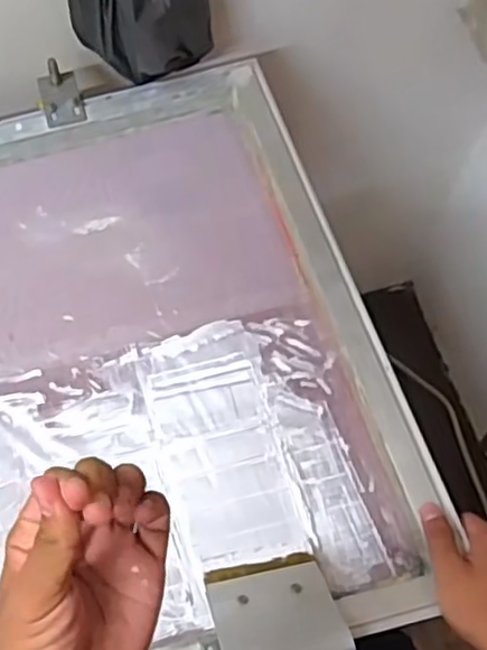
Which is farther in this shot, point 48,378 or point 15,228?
point 15,228

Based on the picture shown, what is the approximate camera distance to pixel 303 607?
0.591 metres

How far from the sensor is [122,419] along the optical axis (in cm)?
72.8

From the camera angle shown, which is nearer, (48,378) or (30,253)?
(48,378)

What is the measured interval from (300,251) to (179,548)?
0.342m

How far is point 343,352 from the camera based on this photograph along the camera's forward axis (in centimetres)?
76.9

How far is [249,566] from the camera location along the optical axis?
64.8cm

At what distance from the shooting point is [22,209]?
0.862 metres

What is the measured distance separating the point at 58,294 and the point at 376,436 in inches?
14.36

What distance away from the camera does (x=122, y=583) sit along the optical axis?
36.8 cm

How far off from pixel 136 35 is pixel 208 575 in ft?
1.927

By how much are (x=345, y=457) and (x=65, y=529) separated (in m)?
0.438

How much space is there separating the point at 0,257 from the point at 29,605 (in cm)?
57.0

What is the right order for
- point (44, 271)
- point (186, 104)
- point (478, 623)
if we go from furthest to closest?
point (186, 104), point (44, 271), point (478, 623)

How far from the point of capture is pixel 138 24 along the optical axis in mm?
859

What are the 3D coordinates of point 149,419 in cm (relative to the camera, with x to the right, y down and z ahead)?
(-9.5, 9.5, 73.0)

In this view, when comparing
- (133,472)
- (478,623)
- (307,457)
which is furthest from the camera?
(307,457)

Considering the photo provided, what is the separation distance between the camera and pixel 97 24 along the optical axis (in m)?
0.880

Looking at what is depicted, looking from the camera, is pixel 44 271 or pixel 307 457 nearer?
pixel 307 457

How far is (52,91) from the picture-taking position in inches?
36.38

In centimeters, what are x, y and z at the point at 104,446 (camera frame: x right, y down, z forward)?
(-13.8, 12.0, 71.6)

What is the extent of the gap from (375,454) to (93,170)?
17.94 inches

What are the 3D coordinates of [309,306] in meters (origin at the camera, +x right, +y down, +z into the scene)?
(0.064, -0.014, 0.798)
